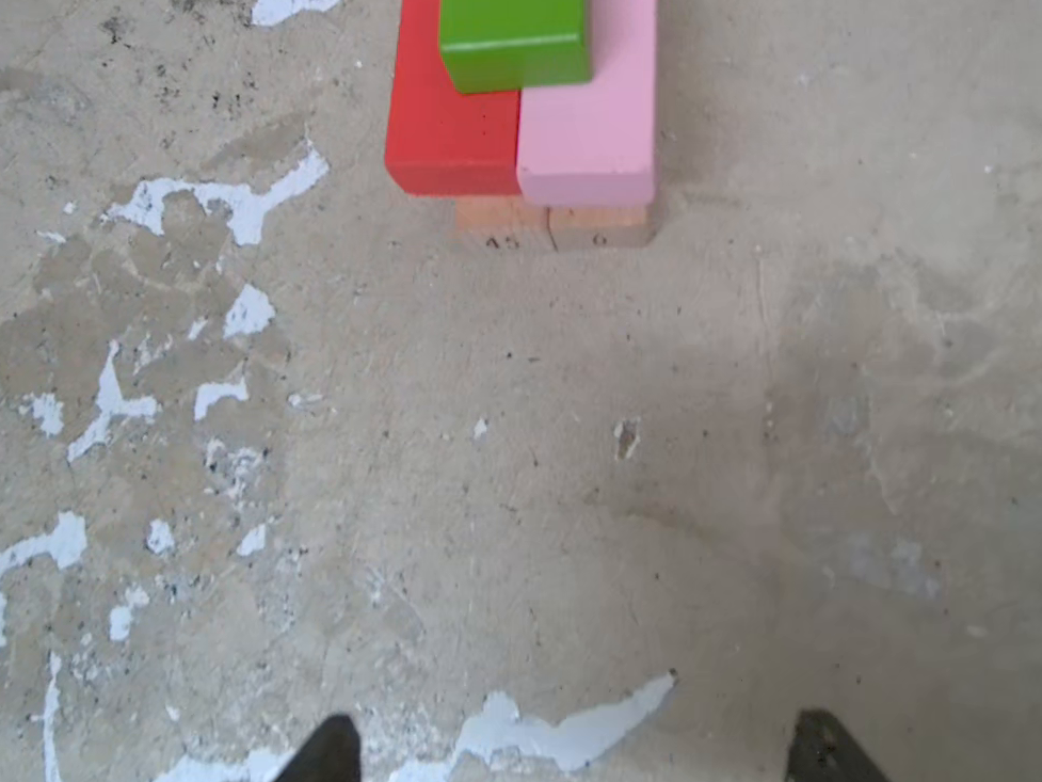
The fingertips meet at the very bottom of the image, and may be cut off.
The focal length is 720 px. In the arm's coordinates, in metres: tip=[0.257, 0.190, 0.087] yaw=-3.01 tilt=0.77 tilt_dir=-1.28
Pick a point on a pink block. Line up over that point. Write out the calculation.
Pink block: at (592, 140)
Going straight down, the gripper lands at: (616, 679)
Error right in the picture ≈ 0.002 m
Error up in the picture ≈ 0.105 m
Picture right, in the arm's axes = (cos(yaw), sin(yaw)) = (cos(-3.01), sin(-3.01)) = (-0.991, -0.131)
Picture up, in the arm's axes = (-sin(yaw), cos(yaw)) = (0.131, -0.991)
Move = error right × picture right + error up × picture up = 0.002 × (-0.991, -0.131) + 0.105 × (0.131, -0.991) = (0.012, -0.104) m
Goal = tip + move = (0.257, 0.190) + (0.012, -0.104) = (0.269, 0.086) m
Distance to move = √(0.012² + (-0.104)²) = 0.105 m
Already lined up (within 0.02 m)? 0.105 ≥ 0.02, so no
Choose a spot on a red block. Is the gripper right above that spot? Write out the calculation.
Red block: at (443, 140)
Going straight down, the gripper lands at: (616, 679)
Error right in the picture ≈ -0.030 m
Error up in the picture ≈ 0.107 m
Picture right, in the arm's axes = (cos(yaw), sin(yaw)) = (cos(-3.01), sin(-3.01)) = (-0.991, -0.131)
Picture up, in the arm's axes = (-sin(yaw), cos(yaw)) = (0.131, -0.991)
Move = error right × picture right + error up × picture up = -0.030 × (-0.991, -0.131) + 0.107 × (0.131, -0.991) = (0.044, -0.102) m
Goal = tip + move = (0.257, 0.190) + (0.044, -0.102) = (0.301, 0.088) m
Distance to move = √(0.044² + (-0.102)²) = 0.111 m
Lined up (within 0.02 m)? 0.111 ≥ 0.02, so no
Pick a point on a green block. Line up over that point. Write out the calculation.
Green block: at (514, 1)
Going straight down, the gripper lands at: (616, 679)
Error right in the picture ≈ -0.012 m
Error up in the picture ≈ 0.126 m
Picture right, in the arm's axes = (cos(yaw), sin(yaw)) = (cos(-3.01), sin(-3.01)) = (-0.991, -0.131)
Picture up, in the arm's axes = (-sin(yaw), cos(yaw)) = (0.131, -0.991)
Move = error right × picture right + error up × picture up = -0.012 × (-0.991, -0.131) + 0.126 × (0.131, -0.991) = (0.028, -0.123) m
Goal = tip + move = (0.257, 0.190) + (0.028, -0.123) = (0.285, 0.067) m
Distance to move = √(0.028² + (-0.123)²) = 0.126 m
Already lined up (within 0.02 m)? 0.126 ≥ 0.02, so no
